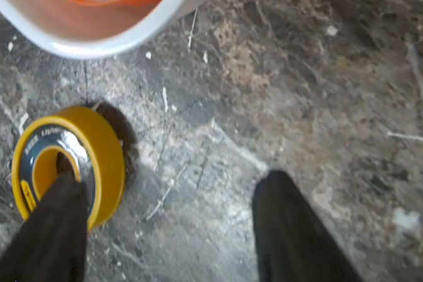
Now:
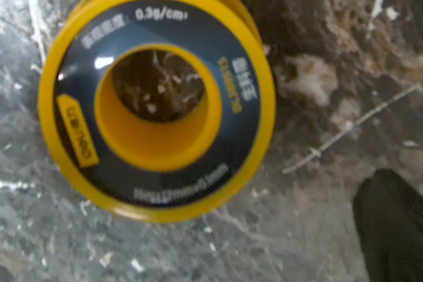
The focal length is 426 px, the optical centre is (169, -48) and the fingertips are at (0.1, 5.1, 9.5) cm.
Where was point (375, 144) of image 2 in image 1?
[190, 192]
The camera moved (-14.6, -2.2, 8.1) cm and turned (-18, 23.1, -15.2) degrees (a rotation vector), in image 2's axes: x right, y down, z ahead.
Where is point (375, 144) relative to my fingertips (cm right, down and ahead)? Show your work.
Match in image 1: (190, 192)
Lens distortion: small
Corrected for the turn = (190, 192) rotated by (18, -23.1, 15.2) degrees = (-26, 25)
Parallax in x = -26 − 375 = -401 px
Pixels from centre = -26 − 169 = -195 px
Depth = (focal length × move right − pixels from centre × move ahead) / parallax = (426 × (-14.6) − (-195) × 8.1) / (-401) = (-6219.6 − (-1579.5)) / (-401) = -4640.1 / (-401) = 11.6 cm
Right of the camera ≈ 5.6 cm
Down from the camera ≈ 4.9 cm
From the fingertips = (right, down, depth) − fingertips = (5.6, 4.9, 11.6) − (0.1, 5.1, 9.5) = (5.5, -0.2, 2.1) cm
Between the fingers? no
